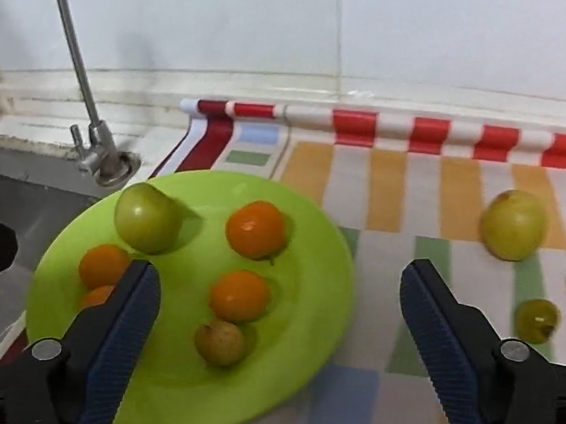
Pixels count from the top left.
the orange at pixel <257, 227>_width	39 millimetres
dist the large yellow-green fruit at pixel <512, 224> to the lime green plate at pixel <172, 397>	237 millimetres
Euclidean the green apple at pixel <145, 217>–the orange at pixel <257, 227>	77 millimetres
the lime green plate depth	195 millimetres
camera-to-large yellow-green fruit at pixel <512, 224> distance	253 millimetres
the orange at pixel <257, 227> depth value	270 millimetres
